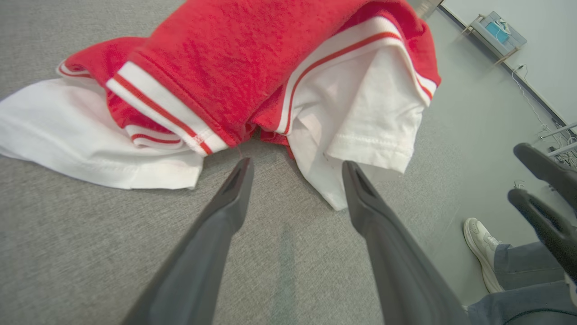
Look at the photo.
quick q: the point at (367, 111) farther from cam than the point at (50, 41)? Yes or no?
no
nearer the camera? the point at (344, 83) or the point at (180, 77)
the point at (180, 77)
Estimate the distance from the camera to the point at (240, 175).
~94 mm
From where this photo was taken, how far away is the point at (50, 275)?
~98 mm
Distance of the point at (65, 268) from camera < 53 mm? Yes or no?
no
